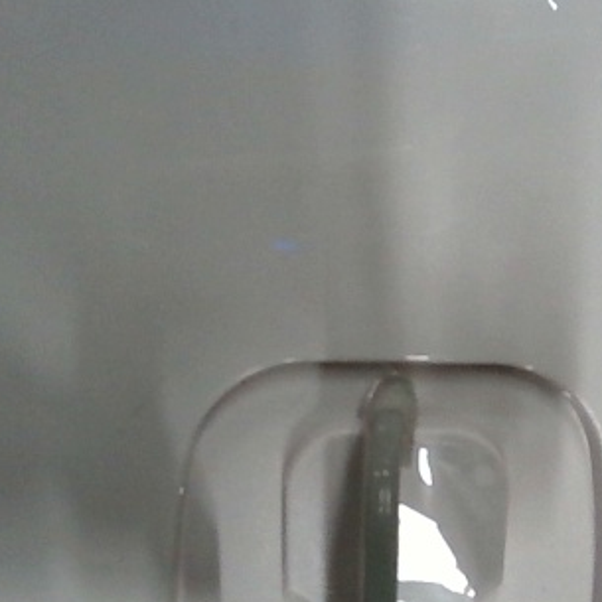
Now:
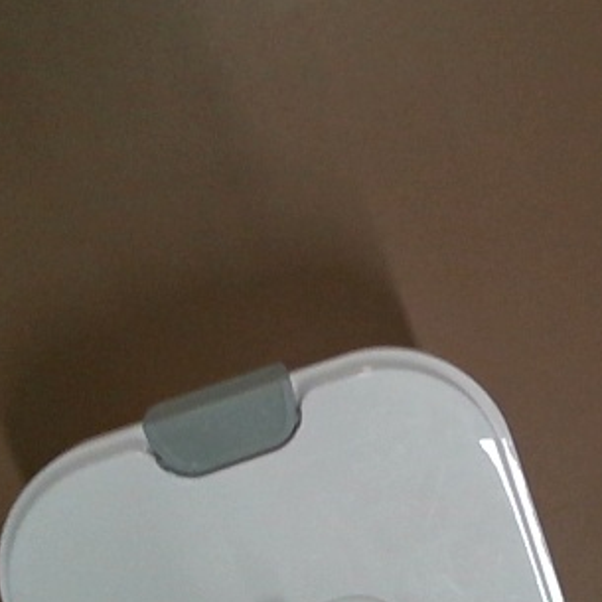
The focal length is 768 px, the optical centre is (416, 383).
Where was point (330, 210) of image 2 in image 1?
out of view
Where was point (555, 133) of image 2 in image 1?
out of view
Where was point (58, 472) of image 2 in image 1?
out of view
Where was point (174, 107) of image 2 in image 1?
out of view
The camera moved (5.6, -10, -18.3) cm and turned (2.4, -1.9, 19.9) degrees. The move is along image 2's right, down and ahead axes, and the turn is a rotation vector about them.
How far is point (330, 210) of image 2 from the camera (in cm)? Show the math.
Match in image 1: out of view, so can't triangulate
Depth by eye ≈ 47.0 cm
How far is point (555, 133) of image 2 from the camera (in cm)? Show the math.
Match in image 1: out of view, so can't triangulate
Depth by eye ≈ 48.4 cm
